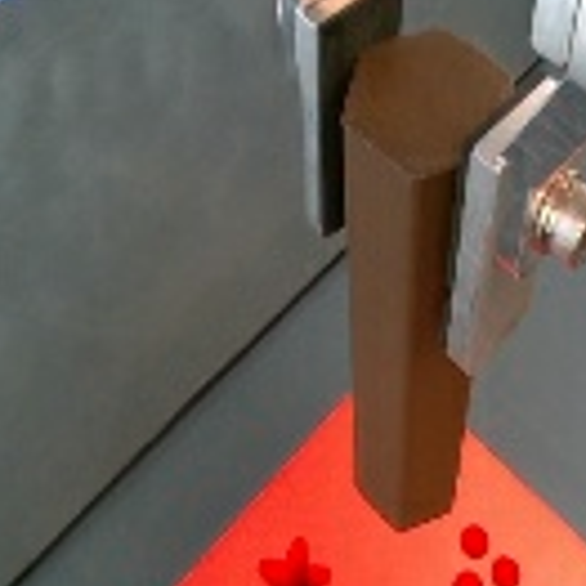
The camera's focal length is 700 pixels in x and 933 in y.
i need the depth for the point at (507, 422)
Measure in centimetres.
43.7 cm
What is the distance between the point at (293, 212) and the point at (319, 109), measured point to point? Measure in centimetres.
36.2 cm
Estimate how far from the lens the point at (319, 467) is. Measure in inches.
14.9 in
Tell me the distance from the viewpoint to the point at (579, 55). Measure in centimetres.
10.0 cm
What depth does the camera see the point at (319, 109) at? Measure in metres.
0.142 m
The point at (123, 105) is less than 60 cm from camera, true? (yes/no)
yes
